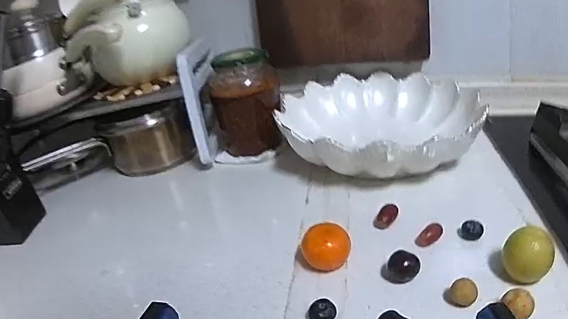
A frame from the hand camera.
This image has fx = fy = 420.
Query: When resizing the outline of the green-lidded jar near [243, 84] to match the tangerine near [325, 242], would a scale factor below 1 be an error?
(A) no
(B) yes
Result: A
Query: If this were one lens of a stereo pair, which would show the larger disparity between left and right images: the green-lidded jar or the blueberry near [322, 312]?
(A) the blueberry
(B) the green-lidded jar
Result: A
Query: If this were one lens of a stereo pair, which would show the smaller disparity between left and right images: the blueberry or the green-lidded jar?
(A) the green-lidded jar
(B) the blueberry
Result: A
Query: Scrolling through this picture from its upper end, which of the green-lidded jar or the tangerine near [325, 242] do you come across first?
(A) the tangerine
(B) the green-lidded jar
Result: B
